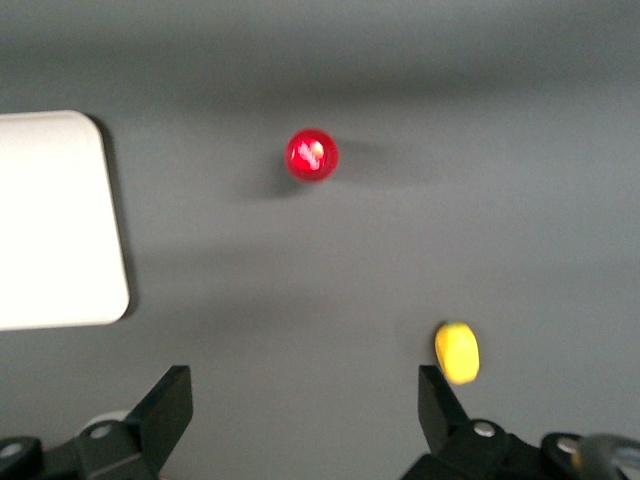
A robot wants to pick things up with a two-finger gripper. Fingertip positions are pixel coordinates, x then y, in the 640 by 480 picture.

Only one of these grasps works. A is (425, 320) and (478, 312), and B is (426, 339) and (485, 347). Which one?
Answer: B

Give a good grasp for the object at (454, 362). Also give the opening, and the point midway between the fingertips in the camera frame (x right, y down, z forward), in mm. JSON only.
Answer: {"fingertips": [[428, 355], [481, 347]], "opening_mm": 71, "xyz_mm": [174, 148, 512]}

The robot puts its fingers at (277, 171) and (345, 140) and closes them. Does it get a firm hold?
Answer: Yes

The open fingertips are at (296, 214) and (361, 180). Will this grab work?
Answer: No

